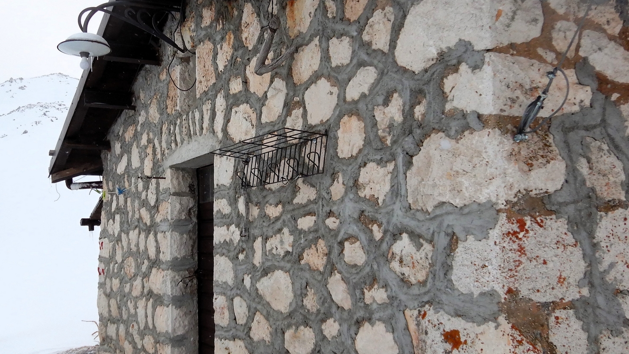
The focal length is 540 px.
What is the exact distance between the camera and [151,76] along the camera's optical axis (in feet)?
13.5

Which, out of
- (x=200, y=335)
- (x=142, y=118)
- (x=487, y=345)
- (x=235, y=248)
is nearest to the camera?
(x=487, y=345)

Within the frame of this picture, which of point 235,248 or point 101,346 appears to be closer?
point 235,248

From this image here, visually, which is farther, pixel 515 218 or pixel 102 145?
pixel 102 145

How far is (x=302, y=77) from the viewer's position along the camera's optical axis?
234cm

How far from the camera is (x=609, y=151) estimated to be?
1836mm

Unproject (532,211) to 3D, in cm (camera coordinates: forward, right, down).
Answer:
(164, 62, 10)

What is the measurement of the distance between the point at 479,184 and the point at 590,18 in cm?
69

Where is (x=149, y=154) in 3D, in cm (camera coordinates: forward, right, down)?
(415, -130, -18)

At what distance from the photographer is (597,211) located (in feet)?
5.83

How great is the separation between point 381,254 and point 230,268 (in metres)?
1.17

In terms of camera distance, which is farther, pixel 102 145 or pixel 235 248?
pixel 102 145

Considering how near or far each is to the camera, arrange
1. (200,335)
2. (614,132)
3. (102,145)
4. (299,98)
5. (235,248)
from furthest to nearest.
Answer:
(102,145) → (200,335) → (235,248) → (299,98) → (614,132)

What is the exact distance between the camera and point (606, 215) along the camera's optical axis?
1.79m

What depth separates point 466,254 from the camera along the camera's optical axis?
1635 mm

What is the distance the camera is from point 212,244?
3.57 metres

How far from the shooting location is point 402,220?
1818 mm

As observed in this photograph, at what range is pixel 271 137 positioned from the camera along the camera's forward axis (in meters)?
2.44

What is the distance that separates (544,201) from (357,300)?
0.70 metres

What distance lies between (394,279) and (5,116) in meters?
38.8

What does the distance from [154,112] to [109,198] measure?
152cm

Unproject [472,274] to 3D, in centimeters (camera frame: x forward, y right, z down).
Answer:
(161, 45, 28)

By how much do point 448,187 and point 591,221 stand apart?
0.45 metres
